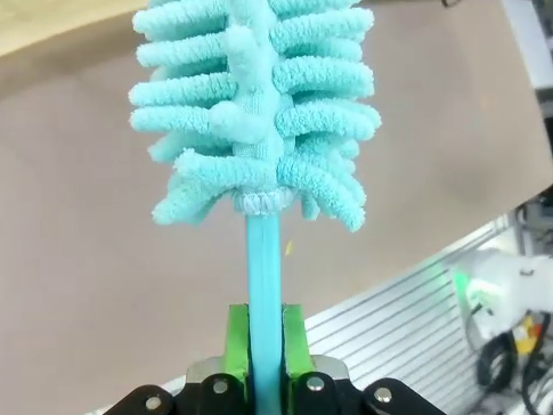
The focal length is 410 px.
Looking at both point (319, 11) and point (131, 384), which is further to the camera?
point (131, 384)

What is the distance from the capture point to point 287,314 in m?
0.136

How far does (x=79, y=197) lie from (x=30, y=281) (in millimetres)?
130

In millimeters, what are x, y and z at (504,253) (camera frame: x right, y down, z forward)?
(523, 100, 845)

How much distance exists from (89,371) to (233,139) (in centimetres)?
51.5

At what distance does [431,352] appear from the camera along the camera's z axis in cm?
86.0

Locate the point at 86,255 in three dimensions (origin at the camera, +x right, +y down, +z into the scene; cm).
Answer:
(-24.7, 6.1, 49.6)

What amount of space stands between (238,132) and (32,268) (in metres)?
0.491

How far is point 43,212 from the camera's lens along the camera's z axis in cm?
47.8

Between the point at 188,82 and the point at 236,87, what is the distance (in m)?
0.013

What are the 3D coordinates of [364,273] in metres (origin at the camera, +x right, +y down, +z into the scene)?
(0.138, 0.102, 0.632)

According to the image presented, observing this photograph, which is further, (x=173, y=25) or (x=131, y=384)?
(x=131, y=384)

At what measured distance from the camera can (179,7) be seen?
0.331 feet

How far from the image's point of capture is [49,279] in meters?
0.478

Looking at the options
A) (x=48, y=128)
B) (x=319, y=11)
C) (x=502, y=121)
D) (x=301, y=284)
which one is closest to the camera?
(x=319, y=11)

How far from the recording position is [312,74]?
104mm

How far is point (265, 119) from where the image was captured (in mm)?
102

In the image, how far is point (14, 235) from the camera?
46.3 cm

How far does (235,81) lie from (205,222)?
461 mm

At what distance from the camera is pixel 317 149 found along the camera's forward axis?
0.369 feet

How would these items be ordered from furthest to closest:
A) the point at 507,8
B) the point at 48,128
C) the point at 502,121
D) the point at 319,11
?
the point at 507,8 → the point at 502,121 → the point at 48,128 → the point at 319,11

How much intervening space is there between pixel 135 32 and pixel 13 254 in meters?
0.345

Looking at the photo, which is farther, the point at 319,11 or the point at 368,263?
the point at 368,263
